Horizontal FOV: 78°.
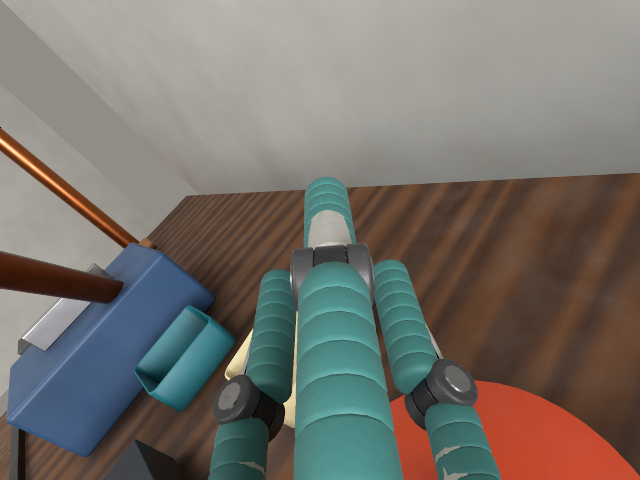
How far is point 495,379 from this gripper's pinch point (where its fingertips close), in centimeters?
24.5

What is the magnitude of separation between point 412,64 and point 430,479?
2.692ft

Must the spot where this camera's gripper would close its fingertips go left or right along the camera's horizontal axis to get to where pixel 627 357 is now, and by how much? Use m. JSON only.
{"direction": "right", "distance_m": 0.205}

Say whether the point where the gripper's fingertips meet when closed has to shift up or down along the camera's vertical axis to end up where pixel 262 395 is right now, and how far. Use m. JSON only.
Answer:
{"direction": "down", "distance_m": 0.031}

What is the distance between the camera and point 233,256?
2.553 ft

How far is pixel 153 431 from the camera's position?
0.539 m

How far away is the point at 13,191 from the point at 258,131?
12.719ft

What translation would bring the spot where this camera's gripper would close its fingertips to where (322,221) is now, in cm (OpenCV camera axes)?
(-0.4, -1.6, -3.3)

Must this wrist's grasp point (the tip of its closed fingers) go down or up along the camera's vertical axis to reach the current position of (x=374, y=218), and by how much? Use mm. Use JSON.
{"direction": "up", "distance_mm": 42}

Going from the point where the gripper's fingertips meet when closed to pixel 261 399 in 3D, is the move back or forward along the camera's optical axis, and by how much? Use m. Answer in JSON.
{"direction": "back", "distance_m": 0.025}

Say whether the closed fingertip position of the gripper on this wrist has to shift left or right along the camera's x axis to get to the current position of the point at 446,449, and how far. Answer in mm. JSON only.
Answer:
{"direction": "right", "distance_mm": 25}

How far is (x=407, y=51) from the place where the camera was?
0.828 m

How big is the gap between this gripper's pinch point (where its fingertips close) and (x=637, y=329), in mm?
267

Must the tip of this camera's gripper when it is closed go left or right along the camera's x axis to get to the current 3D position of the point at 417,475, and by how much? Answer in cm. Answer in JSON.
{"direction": "right", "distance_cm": 4.9}

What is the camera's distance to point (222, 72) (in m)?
1.298

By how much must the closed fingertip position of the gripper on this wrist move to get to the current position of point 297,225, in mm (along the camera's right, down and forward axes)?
(-44, -37, 571)

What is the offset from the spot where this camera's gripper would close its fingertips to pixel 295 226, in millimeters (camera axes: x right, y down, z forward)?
(-48, -35, 573)

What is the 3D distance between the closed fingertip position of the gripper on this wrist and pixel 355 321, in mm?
69

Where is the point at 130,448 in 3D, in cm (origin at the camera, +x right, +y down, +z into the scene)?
(-20.9, 23.0, 43.7)

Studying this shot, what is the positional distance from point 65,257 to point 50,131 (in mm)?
1349
